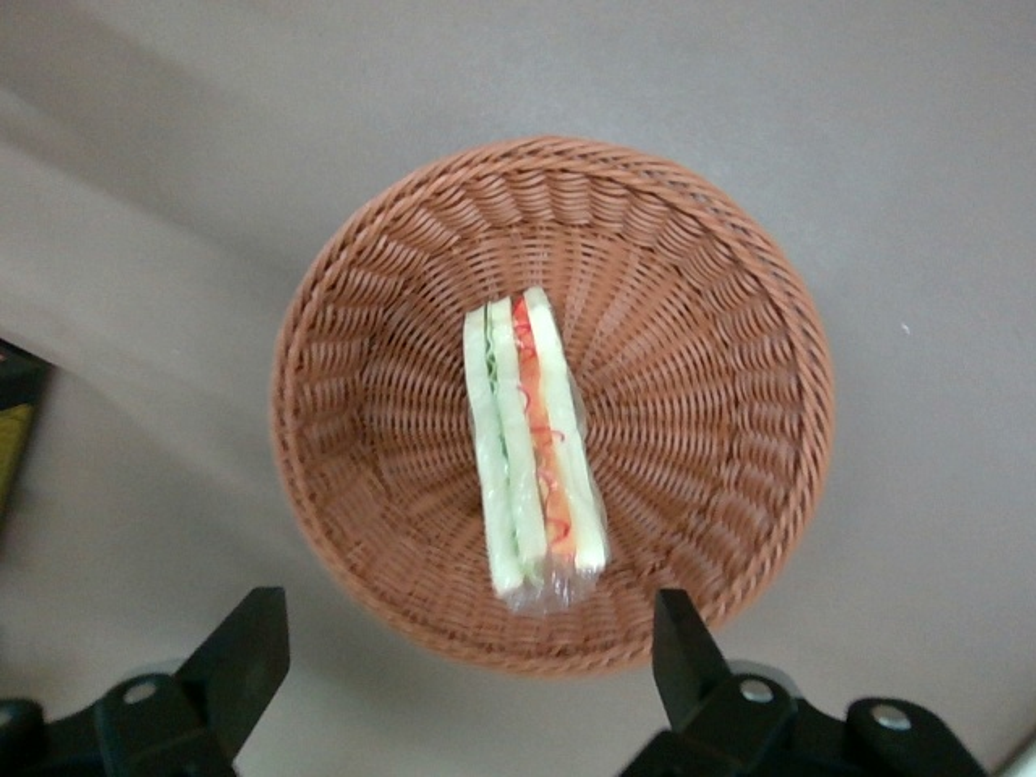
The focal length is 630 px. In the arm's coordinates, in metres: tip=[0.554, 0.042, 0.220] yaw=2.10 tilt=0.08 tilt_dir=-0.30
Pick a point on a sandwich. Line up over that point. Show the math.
Sandwich: pixel (533, 454)
Spot straight below the gripper: (511, 448)
Gap right in the picture ≈ 0.011 m
Gap up in the picture ≈ -0.002 m
Picture right, in the arm's axes = (cos(yaw), sin(yaw)) = (cos(2.10), sin(2.10)) = (-0.505, 0.863)
Picture up, in the arm's axes = (-sin(yaw), cos(yaw)) = (-0.863, -0.505)
Move = gap right × picture right + gap up × picture up = 0.011 × (-0.505, 0.863) + (-0.002) × (-0.863, -0.505) = (-0.004, 0.011) m
Goal = tip + move = (0.554, 0.042) + (-0.004, 0.011) = (0.550, 0.053) m
Distance to move = √((-0.004)² + 0.011²) = 0.012 m
Lined up already (within 0.02 m)? 0.012 < 0.02, so yes
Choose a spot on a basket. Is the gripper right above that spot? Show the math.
Basket: pixel (713, 324)
Spot straight below the gripper: (511, 448)
Gap right in the picture ≈ 0.109 m
Gap up in the picture ≈ 0.048 m
Picture right, in the arm's axes = (cos(yaw), sin(yaw)) = (cos(2.10), sin(2.10)) = (-0.505, 0.863)
Picture up, in the arm's axes = (-sin(yaw), cos(yaw)) = (-0.863, -0.505)
Move = gap right × picture right + gap up × picture up = 0.109 × (-0.505, 0.863) + 0.048 × (-0.863, -0.505) = (-0.096, 0.070) m
Goal = tip + move = (0.554, 0.042) + (-0.096, 0.070) = (0.458, 0.112) m
Distance to move = √((-0.096)² + 0.070²) = 0.119 m
Lined up (within 0.02 m)? 0.119 ≥ 0.02, so no
